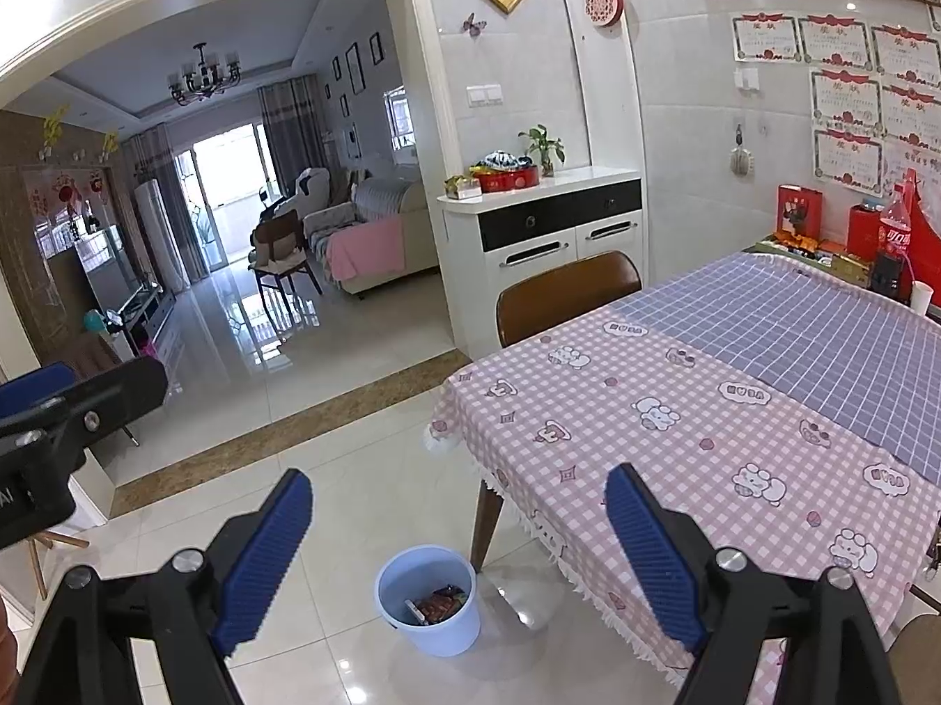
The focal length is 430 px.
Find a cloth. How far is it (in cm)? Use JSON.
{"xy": [366, 249], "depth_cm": 307.9}
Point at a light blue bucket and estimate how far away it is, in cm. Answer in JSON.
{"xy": [416, 573], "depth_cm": 103.7}
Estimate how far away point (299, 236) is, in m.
3.53
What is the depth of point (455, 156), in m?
1.68
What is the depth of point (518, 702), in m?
0.80
